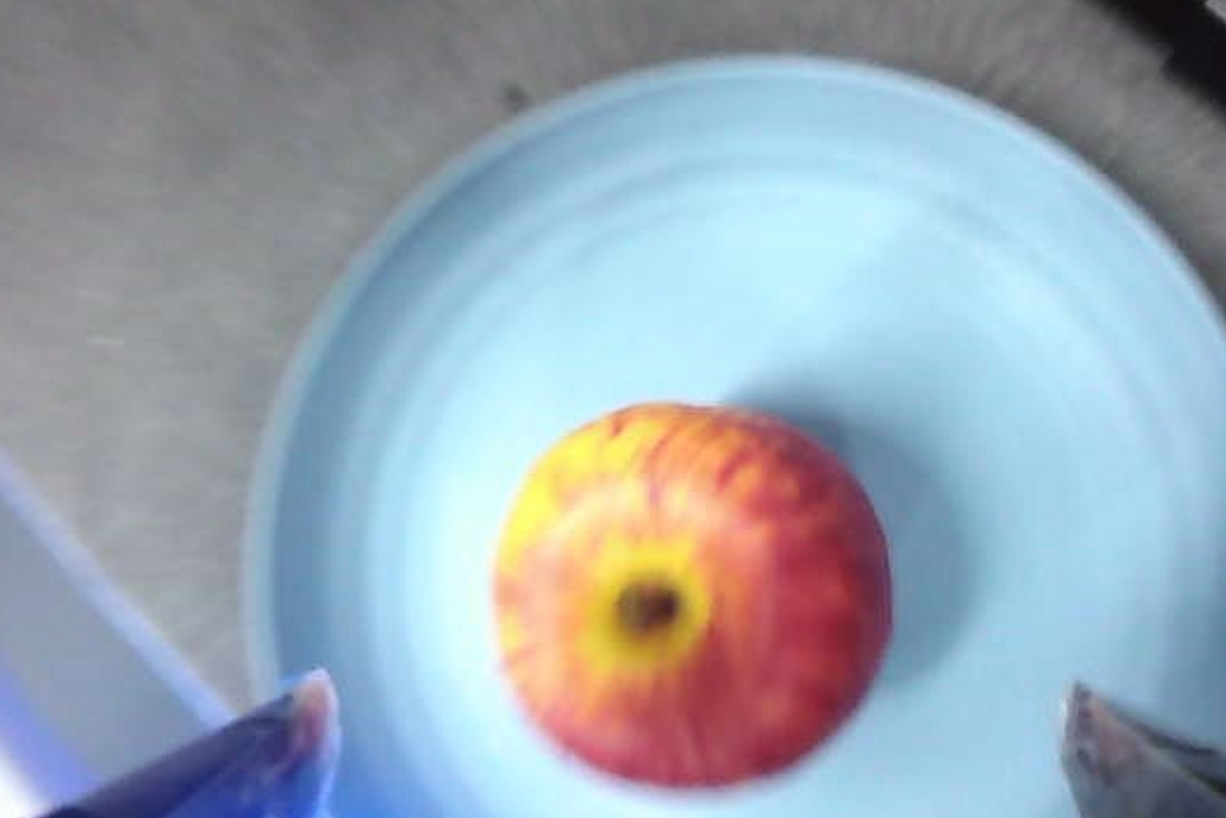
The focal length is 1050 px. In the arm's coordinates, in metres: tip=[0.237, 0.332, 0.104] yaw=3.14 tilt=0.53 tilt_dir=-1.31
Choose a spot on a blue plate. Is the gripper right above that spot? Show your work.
Blue plate: pixel (1063, 371)
Going straight down, the gripper lands at: (727, 702)
Gap right in the picture: about 0.060 m
Gap up in the picture: about 0.064 m
Picture right, in the arm's axes = (cos(yaw), sin(yaw)) = (cos(3.14), sin(3.14)) = (-1.000, 0.002)
Picture up, in the arm's axes = (-sin(yaw), cos(yaw)) = (-0.002, -1.000)
Move = gap right * picture right + gap up * picture up = 0.060 * (-1.000, 0.002) + 0.064 * (-0.002, -1.000) = (-0.060, -0.064) m
Target = tip + move = (0.237, 0.332) + (-0.060, -0.064) = (0.177, 0.268) m
Distance to move = sqrt((-0.060)^2 + (-0.064)^2) = 0.088 m
Lined up (within 0.02 m)? 0.088 >= 0.02, so no
